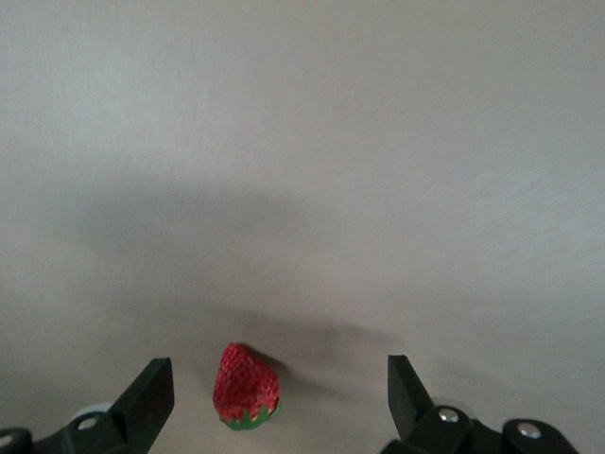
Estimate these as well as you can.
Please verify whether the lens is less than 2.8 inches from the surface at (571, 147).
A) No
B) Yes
A)
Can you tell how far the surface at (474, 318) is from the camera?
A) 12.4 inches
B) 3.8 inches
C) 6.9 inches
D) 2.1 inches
C)
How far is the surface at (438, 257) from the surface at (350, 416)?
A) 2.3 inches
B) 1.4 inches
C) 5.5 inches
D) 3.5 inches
D)
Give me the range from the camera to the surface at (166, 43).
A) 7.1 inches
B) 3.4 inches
A)
